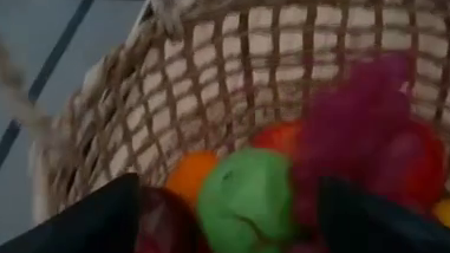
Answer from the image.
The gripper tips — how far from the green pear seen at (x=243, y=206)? 4 inches
